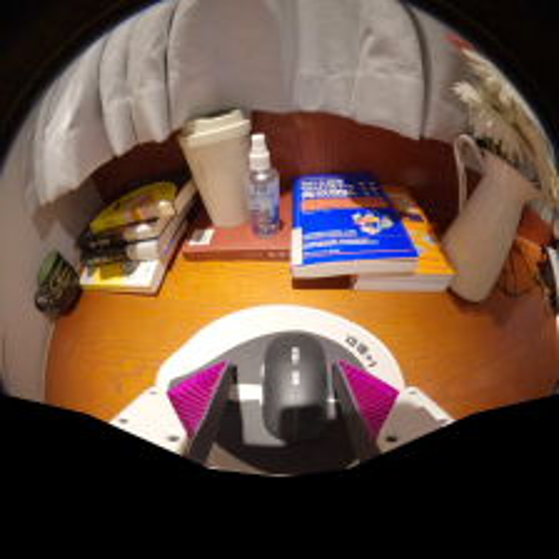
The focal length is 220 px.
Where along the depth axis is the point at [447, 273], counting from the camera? 222 mm
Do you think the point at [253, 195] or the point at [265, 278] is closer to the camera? the point at [253, 195]
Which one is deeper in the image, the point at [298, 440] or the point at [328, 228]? the point at [328, 228]
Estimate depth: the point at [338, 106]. 218 mm
